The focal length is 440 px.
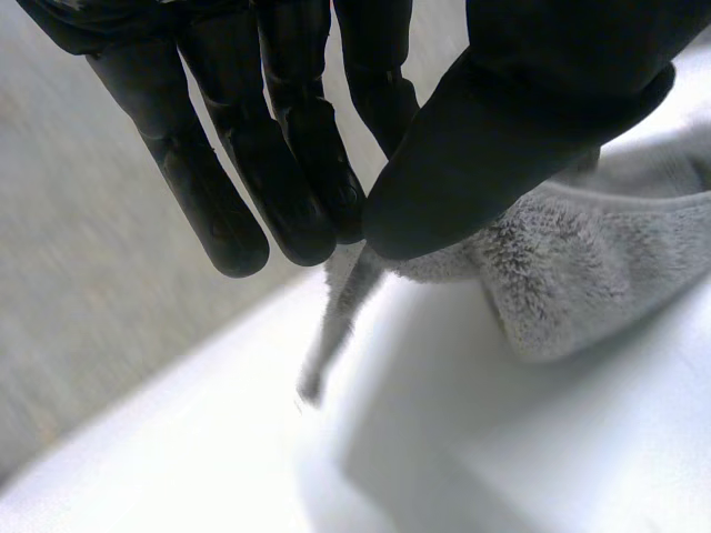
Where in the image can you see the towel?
[600, 260]

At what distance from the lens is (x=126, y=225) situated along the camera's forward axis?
61.5 cm

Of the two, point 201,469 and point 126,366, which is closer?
point 201,469

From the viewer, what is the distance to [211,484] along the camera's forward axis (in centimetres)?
33.2

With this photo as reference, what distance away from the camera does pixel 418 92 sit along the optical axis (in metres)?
0.758

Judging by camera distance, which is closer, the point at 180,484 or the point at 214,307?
the point at 180,484

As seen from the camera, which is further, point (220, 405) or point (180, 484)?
point (220, 405)

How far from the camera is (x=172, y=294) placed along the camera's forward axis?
65.2 cm

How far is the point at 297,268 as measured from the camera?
716 mm

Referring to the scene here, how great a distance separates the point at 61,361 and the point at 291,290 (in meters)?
0.337

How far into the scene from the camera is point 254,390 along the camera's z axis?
0.439 m

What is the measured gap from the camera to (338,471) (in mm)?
276

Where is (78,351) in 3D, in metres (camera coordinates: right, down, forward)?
(-0.396, 0.116, 0.615)

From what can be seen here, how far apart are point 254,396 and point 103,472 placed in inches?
7.43

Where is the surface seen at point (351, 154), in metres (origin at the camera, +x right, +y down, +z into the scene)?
(-0.008, -0.193, 0.728)

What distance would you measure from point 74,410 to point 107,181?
1.089 feet

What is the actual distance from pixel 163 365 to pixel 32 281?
209 millimetres

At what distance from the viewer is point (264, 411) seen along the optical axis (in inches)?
15.37
